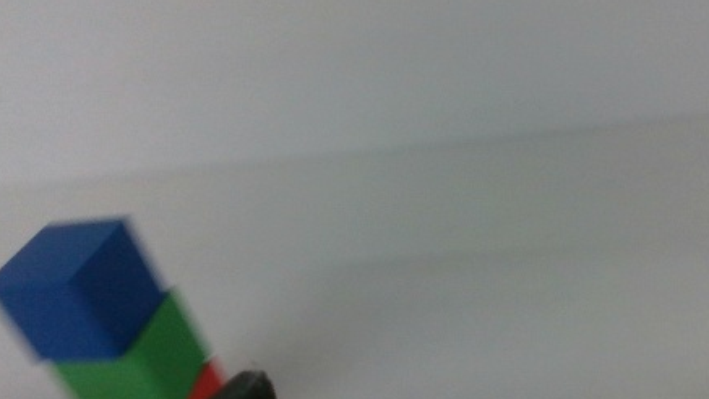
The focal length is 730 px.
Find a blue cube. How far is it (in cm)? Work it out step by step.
Position in the image: (75, 289)
Edge pixels: (40, 232), (126, 350)
Apparent size = √((126 − 40)² + (350 − 232)²) = 146 px
Actual size ≈ 7.4 cm
Depth = focal length × actual size / apparent size = 730 × 7.4 / 146 = 37.0 cm
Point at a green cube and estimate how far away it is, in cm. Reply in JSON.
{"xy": [132, 388], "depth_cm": 37.5}
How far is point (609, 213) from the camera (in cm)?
55.4
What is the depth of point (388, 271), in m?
0.540
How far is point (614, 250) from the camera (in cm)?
51.8
